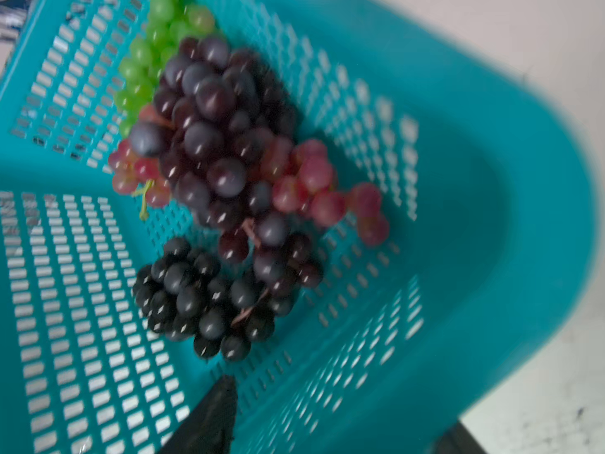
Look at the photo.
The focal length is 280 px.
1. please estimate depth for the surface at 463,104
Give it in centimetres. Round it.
approximately 6 centimetres
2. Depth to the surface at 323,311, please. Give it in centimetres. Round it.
approximately 18 centimetres
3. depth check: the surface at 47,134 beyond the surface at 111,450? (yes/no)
yes
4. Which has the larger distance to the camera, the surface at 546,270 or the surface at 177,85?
the surface at 177,85
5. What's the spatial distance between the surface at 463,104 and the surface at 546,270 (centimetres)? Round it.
approximately 4 centimetres
